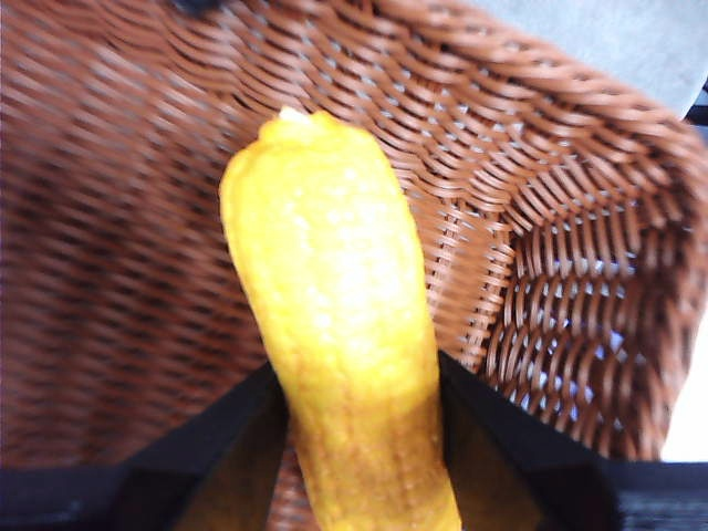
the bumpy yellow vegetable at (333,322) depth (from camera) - 10.0 centimetres
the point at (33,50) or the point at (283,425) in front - The point at (283,425)
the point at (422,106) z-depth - 17.9 centimetres
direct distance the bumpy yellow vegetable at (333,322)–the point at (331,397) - 1.7 centimetres
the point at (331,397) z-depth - 10.6 centimetres
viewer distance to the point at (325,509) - 11.6 centimetres
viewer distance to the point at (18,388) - 16.4 centimetres
